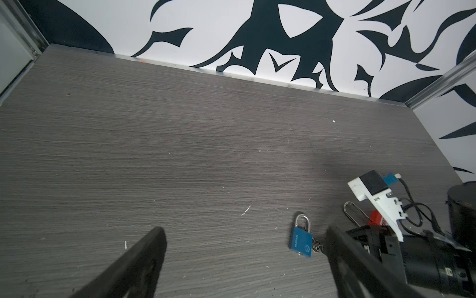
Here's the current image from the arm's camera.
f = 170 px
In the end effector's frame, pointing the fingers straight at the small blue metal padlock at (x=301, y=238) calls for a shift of 10.3 centimeters to the right and 18.4 centimeters down.
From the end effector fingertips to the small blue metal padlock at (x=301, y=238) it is 24.7 centimeters.
